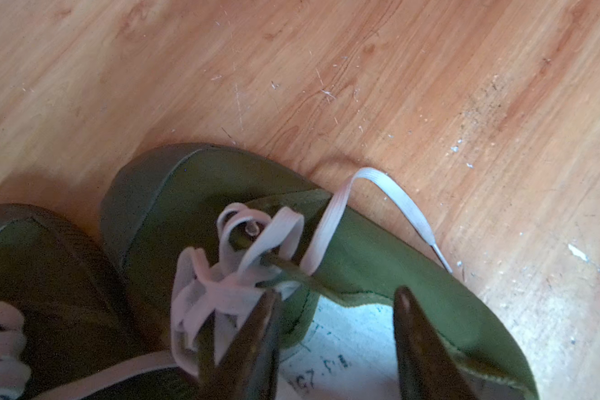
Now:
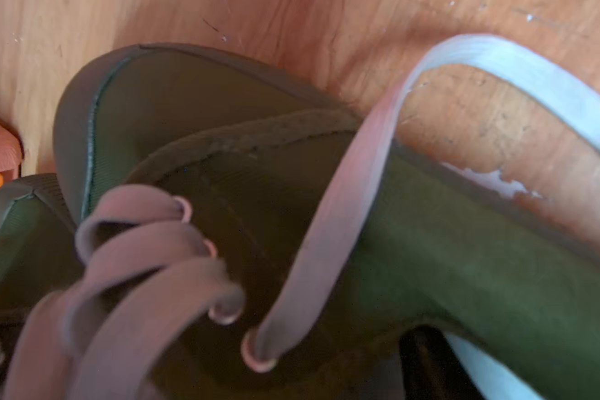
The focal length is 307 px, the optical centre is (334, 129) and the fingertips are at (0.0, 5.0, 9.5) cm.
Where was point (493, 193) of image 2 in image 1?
[386, 230]
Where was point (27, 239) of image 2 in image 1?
[20, 253]
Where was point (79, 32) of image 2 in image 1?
[106, 105]
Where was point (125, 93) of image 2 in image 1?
[201, 166]
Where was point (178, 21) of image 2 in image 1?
[202, 124]
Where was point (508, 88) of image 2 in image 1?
[380, 195]
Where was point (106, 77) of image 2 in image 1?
[185, 156]
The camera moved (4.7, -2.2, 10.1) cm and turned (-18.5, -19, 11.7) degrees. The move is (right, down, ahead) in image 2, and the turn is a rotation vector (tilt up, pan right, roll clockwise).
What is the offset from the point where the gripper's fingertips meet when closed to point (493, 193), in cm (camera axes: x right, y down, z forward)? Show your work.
In image 1: (386, 230)
Lens distortion: small, but non-square pixels can throw off triangulation
Depth by eye ~ 9.4 cm
Right of the camera ~ 4.9 cm
Down from the camera ~ 1.8 cm
From the fingertips = (right, down, depth) - fingertips = (4.9, 1.8, 9.4) - (0.0, 5.0, 9.5) = (4.9, -3.2, -0.1) cm
If I closed now, would that point be between the fingertips? no
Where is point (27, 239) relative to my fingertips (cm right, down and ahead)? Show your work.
In image 1: (20, 253)
Lens distortion: small
Without the rotation = (20, 253) rotated by (18.5, 19, -11.7) degrees = (208, 169)
Shift in x = 208 - 27 = 181 px
Pixels from centre = 208 - 334 = -126 px
Depth = (focal length * move right - pixels from centre * move ahead) / shift = (307 * 4.7 - (-126) * 10.1) / 181 = (1442.9 - (-1272.6)) / 181 = 2715.5 / 181 = 15.0 cm
Right of the camera ~ -15.1 cm
Down from the camera ~ 5.1 cm
From the fingertips = (right, down, depth) - fingertips = (-15.1, 5.1, 15.0) - (0.0, 5.0, 9.5) = (-15.1, 0.1, 5.5) cm
If I closed now, would that point be between the fingertips? no
